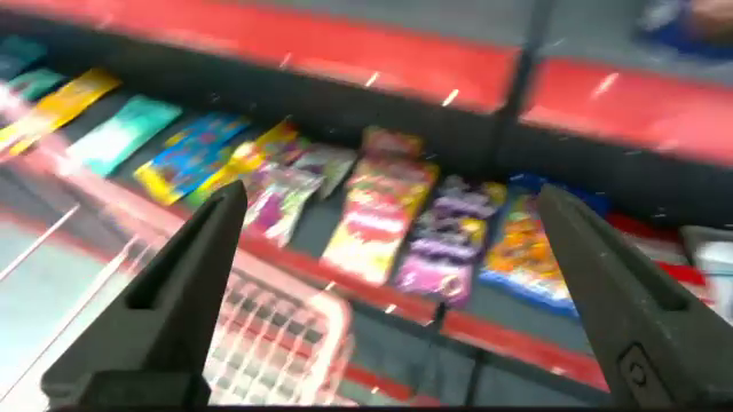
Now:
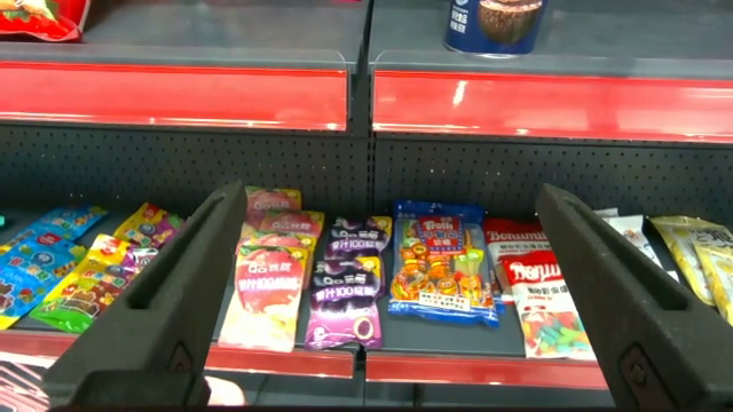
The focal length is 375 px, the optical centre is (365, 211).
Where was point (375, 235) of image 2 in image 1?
[484, 200]
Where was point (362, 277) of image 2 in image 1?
[462, 238]
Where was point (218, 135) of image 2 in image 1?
hidden
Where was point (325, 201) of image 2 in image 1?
[442, 154]
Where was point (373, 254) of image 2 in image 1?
[479, 219]
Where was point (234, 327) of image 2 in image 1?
[337, 250]
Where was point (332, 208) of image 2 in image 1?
[447, 162]
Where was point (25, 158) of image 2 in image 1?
[199, 64]
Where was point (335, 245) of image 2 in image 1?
[443, 200]
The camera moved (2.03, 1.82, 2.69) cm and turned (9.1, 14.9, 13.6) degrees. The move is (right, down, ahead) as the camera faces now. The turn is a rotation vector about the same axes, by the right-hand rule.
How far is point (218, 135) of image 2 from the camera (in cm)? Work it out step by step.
In image 1: hidden, so can't triangulate
Depth by eye ≈ 65.0 cm
